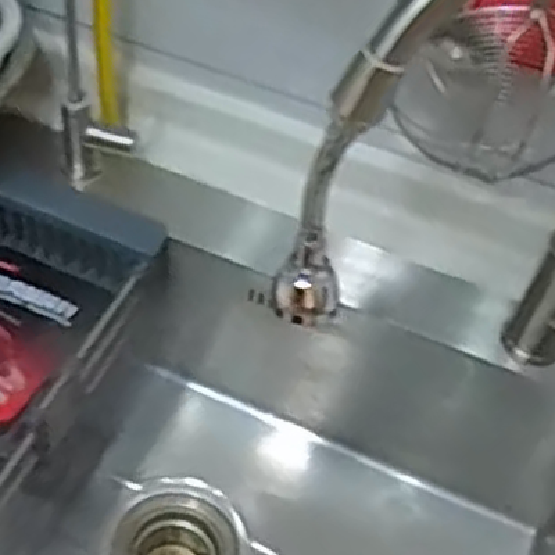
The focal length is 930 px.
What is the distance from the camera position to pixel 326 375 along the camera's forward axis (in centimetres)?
93.9

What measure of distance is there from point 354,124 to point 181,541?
1.722ft

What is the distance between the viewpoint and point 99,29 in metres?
0.80

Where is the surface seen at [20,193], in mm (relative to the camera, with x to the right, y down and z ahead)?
(-229, -74, 814)

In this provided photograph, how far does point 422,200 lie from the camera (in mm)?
823

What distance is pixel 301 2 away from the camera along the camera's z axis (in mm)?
874

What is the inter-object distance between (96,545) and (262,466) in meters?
0.18

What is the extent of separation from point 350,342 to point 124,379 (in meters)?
0.23

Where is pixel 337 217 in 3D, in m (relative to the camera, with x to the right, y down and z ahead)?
(0.051, -0.052, 0.811)

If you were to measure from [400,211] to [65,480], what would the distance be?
1.278 feet

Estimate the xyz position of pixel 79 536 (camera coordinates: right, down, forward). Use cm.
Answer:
(-18.0, 23.5, 83.7)

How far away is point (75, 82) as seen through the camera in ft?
2.54

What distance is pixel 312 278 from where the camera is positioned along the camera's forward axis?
1.865 feet

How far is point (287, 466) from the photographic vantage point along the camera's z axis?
912 mm

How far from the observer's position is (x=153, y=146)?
86.4cm

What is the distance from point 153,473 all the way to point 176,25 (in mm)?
433

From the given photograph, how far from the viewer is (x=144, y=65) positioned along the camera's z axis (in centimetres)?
85.3
